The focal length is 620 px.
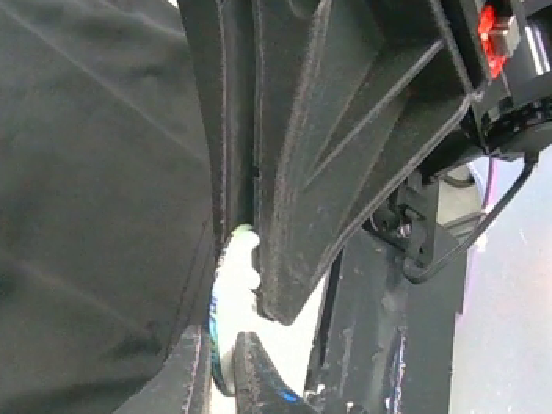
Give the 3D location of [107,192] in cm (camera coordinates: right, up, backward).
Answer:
(-8.8, 0.8, -31.9)

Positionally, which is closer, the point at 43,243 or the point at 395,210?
the point at 43,243

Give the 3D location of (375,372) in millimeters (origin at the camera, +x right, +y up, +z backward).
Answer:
(66, -110, -404)

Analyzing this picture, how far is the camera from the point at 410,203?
482mm

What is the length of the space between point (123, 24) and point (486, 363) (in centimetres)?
36.6

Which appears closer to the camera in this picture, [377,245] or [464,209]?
[377,245]

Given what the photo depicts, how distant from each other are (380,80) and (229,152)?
0.142 ft

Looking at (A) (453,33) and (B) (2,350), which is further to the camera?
(B) (2,350)

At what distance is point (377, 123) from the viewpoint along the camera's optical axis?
0.175m

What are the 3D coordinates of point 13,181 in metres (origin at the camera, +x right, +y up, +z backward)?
(-0.126, 0.012, -0.288)

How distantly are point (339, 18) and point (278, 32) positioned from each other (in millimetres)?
21

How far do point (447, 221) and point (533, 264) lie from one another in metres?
0.131

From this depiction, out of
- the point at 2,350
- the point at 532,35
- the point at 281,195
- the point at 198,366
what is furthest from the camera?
the point at 532,35

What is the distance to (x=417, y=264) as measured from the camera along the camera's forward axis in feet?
1.524

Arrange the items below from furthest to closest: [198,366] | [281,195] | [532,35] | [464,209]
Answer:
[464,209] > [532,35] > [281,195] > [198,366]

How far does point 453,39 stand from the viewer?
0.163m

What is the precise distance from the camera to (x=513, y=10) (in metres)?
0.166

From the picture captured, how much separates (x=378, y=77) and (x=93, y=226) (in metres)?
0.190

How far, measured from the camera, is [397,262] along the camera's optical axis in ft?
1.503

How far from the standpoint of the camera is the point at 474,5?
0.520 feet

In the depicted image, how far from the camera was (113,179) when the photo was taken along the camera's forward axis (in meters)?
0.325

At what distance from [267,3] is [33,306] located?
19.2cm

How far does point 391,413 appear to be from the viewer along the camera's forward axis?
0.398 meters
